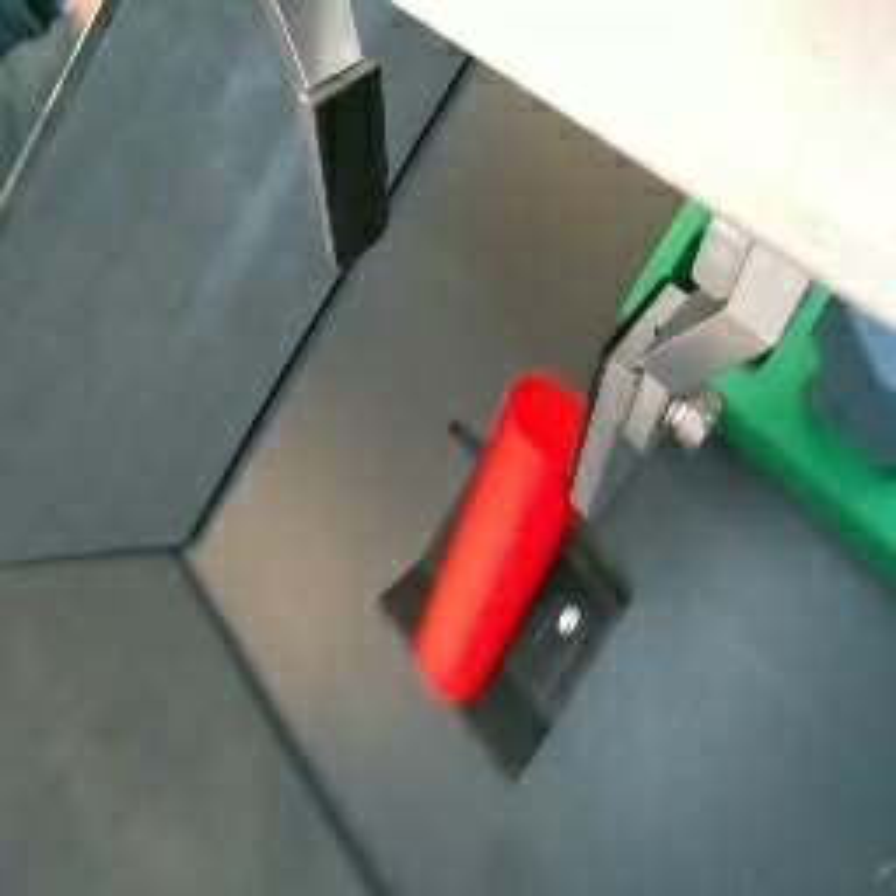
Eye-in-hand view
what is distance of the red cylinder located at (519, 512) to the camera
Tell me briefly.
About 25.3 cm from the camera.
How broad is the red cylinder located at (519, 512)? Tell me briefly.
Just about 4.8 cm.
